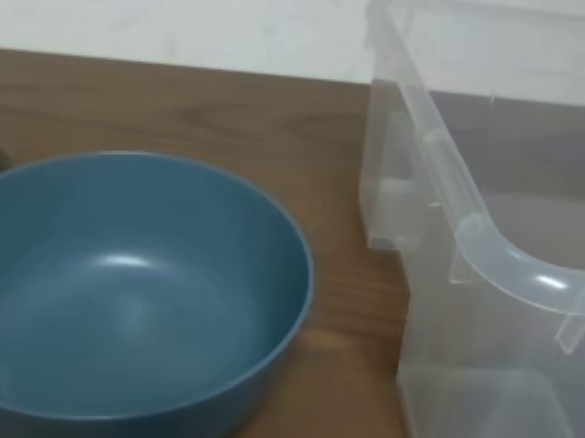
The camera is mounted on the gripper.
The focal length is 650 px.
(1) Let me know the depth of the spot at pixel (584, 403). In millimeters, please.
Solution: 222 millimeters from the camera.
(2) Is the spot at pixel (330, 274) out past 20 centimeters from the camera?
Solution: Yes
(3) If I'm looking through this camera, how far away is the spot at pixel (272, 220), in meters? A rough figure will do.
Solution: 0.31 meters.
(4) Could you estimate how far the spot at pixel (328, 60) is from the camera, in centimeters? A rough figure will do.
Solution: 60 centimeters from the camera.
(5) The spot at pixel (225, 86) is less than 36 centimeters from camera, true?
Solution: No
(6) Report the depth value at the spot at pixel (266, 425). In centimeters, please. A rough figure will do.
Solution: About 29 centimeters from the camera.
